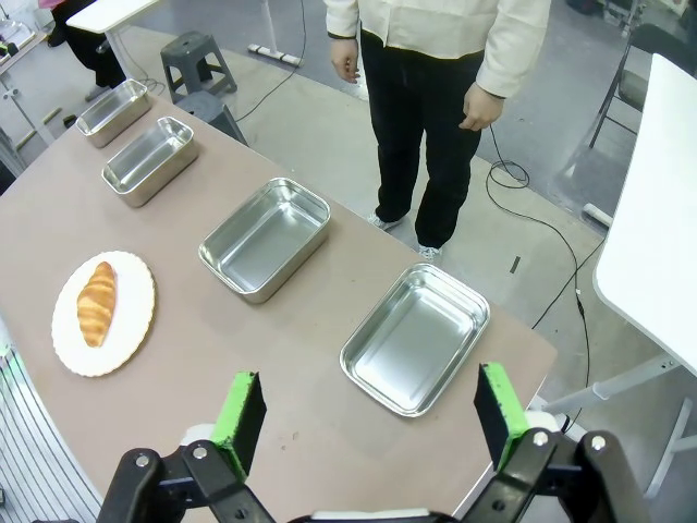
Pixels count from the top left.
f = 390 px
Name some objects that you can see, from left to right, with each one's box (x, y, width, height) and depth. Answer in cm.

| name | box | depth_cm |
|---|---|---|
| white plate | [51, 252, 104, 125] | 57.4 |
| rectangular metal tray | [75, 78, 76, 70] | 81.3 |
| croissant | [77, 263, 40, 85] | 52.8 |
| rectangular metal tray | [102, 117, 96, 90] | 72.3 |
| gray plastic stool | [161, 32, 76, 72] | 178.7 |
| gray plastic stool | [176, 92, 72, 54] | 149.9 |
| rectangular metal tray | [199, 178, 131, 125] | 60.9 |
| white table | [247, 0, 56, 68] | 238.8 |
| rectangular metal tray | [340, 264, 150, 153] | 52.1 |
| white table | [545, 54, 152, 443] | 56.6 |

